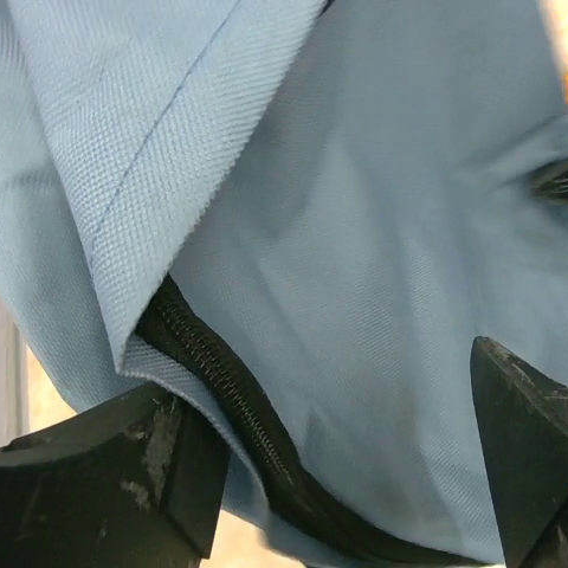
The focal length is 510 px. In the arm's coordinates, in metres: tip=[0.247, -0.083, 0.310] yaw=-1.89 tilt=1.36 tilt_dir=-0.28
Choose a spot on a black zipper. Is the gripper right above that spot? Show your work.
Black zipper: pixel (223, 397)
Where the gripper would land: (416, 480)
Offset right in the image ~ -0.021 m
Offset up in the image ~ -0.024 m, after correcting for the viewing angle (in raw pixels, the point is above the landing spot)
Image right, in the arm's axes = (cos(yaw), sin(yaw)) = (cos(-1.89), sin(-1.89)) = (-0.314, -0.949)
Image up, in the arm's axes = (-sin(yaw), cos(yaw)) = (0.949, -0.314)
Move = offset right * image right + offset up * image up = -0.021 * (-0.314, -0.949) + (-0.024) * (0.949, -0.314) = (-0.016, 0.027) m
New position = tip + move = (0.247, -0.083) + (-0.016, 0.027) = (0.231, -0.056) m
Distance to move = sqrt((-0.016)**2 + 0.027**2) = 0.031 m
Lined up (within 0.02 m)? 0.031 >= 0.02, so no
